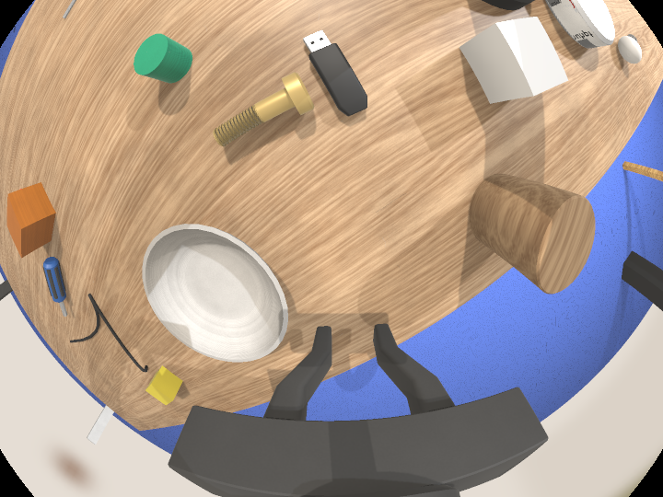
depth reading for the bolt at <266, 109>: 103 millimeters
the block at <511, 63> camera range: 71 millimeters
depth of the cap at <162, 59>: 77 millimeters
